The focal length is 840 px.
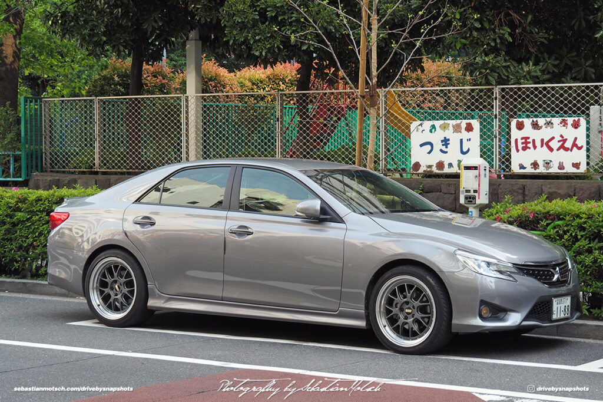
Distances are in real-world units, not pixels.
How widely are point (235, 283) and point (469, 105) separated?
6343 millimetres

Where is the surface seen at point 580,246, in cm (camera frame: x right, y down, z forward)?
(260, 42, 784)

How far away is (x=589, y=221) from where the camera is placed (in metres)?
7.83

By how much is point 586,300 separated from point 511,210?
113cm

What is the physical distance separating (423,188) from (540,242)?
565 centimetres

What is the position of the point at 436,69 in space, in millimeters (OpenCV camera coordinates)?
(3900, -3815, 24422)

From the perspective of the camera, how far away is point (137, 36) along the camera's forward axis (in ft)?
53.2

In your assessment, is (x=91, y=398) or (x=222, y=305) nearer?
(x=91, y=398)

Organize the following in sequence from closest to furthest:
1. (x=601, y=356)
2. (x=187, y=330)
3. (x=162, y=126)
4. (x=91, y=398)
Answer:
1. (x=91, y=398)
2. (x=601, y=356)
3. (x=187, y=330)
4. (x=162, y=126)

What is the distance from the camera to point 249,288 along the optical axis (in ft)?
23.6

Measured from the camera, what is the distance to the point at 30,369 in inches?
242

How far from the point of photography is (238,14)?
48.4 ft

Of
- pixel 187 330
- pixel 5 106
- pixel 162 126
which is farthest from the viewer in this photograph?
pixel 5 106

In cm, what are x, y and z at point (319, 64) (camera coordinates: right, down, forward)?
(38, -288, 1783)

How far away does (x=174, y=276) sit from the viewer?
7.53m

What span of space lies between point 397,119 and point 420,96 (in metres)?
0.50

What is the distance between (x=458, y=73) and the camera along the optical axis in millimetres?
24109

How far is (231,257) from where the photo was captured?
23.8ft

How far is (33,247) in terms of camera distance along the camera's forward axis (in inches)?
420

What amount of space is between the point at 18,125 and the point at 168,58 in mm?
34703

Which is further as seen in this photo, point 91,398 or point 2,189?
point 2,189

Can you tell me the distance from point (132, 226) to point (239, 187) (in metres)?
1.11

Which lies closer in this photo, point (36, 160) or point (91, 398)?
point (91, 398)
